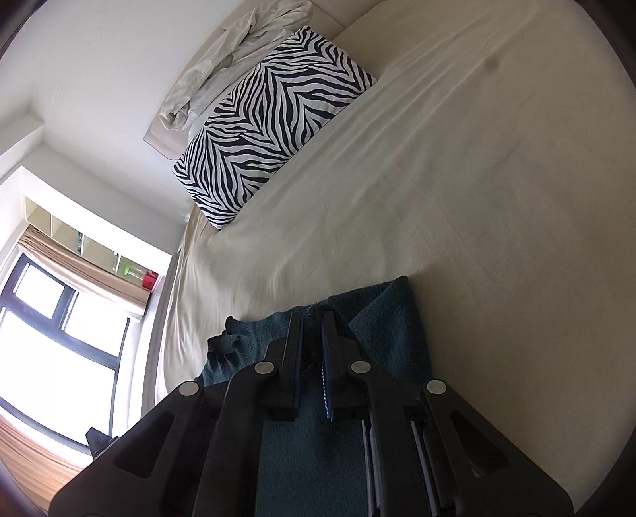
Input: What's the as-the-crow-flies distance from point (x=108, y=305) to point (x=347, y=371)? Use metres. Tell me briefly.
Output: The Euclidean distance from point (x=108, y=305) to point (x=347, y=371) measures 2.950 metres.
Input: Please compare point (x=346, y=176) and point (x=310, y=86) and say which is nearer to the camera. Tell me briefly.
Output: Depth-wise, of point (x=346, y=176) and point (x=310, y=86), the nearer is point (x=346, y=176).
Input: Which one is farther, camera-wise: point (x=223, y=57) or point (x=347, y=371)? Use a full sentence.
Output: Depth comparison of point (x=223, y=57) and point (x=347, y=371): the farther is point (x=223, y=57).
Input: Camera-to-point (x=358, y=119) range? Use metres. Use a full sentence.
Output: From the viewpoint of this photo, point (x=358, y=119) is 0.383 metres away.
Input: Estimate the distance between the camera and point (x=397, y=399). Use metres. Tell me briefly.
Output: Point (x=397, y=399) lies at roughly 0.059 metres from the camera.
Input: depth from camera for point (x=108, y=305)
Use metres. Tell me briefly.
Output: The picture puts point (x=108, y=305) at a depth of 1.975 metres.
